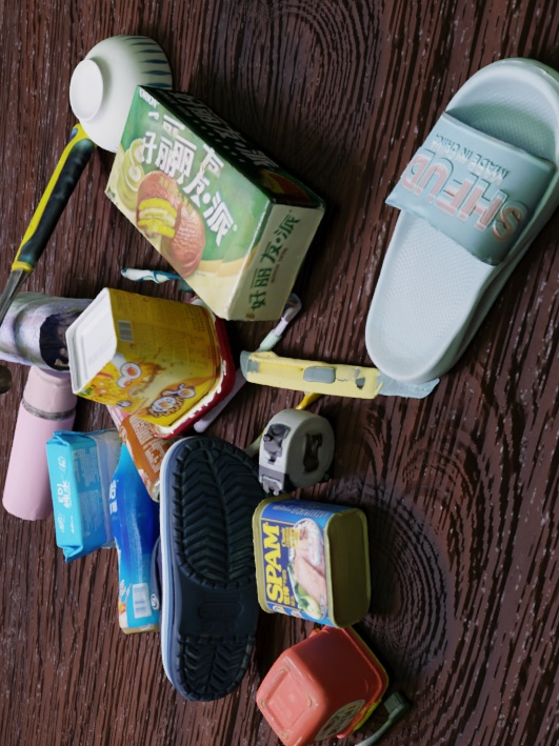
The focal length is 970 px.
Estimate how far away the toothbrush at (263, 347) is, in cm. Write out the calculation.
Edges: (300, 298), (199, 432)
Actual size across the line of sight ≈ 15.4 cm
Size in pixels = sqrt((300 - 199)^2 + (432 - 298)^2) = 168 px
Depth = focal length * actual size / size in pixels = 970 * 15.4 / 168 = 88.9 cm
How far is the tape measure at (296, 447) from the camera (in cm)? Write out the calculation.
Edges: (286, 409), (286, 493)
Actual size across the line of sight ≈ 7.0 cm
Size in pixels = 493 - 409 = 84 px
Depth = focal length * actual size / size in pixels = 970 * 7.0 / 84 = 80.8 cm
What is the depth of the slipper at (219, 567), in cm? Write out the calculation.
Edges: (216, 438), (200, 701)
Actual size across the line of sight ≈ 24.7 cm
Size in pixels = sqrt((216 - 200)^2 + (701 - 438)^2) = 263 px
Depth = focal length * actual size / size in pixels = 970 * 24.7 / 263 = 91.1 cm
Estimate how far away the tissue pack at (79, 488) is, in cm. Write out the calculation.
Edges: (68, 431), (70, 561)
Actual size across the line of sight ≈ 14.1 cm
Size in pixels = sqrt((70 - 68)^2 + (561 - 431)^2) = 130 px
Depth = focal length * actual size / size in pixels = 970 * 14.1 / 130 = 105.2 cm
